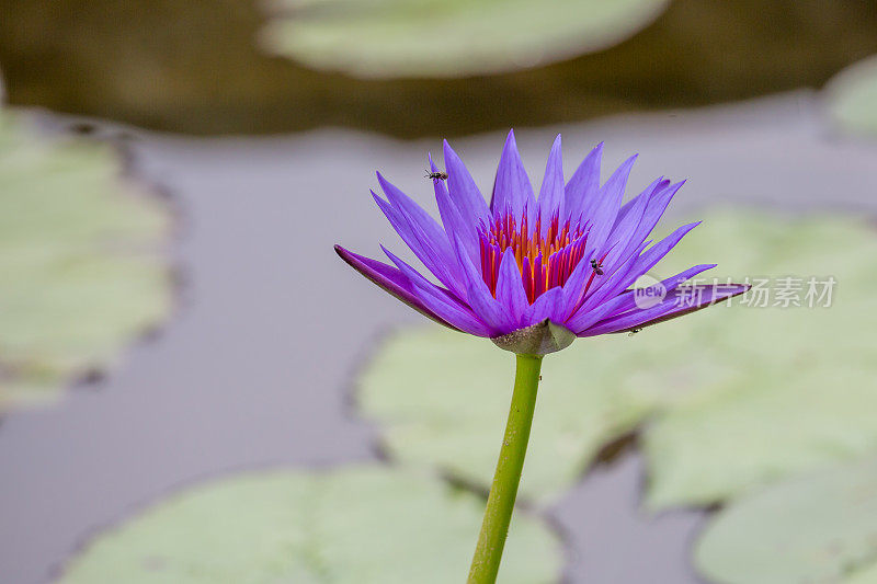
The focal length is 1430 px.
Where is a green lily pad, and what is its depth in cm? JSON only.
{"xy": [310, 535], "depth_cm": 63.5}
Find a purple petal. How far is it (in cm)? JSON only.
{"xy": [669, 308], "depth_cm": 43.5}
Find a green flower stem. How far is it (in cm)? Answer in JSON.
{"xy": [508, 473], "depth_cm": 44.6}
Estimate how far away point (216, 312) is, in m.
0.822
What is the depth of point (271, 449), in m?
0.714
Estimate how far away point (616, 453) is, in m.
0.686
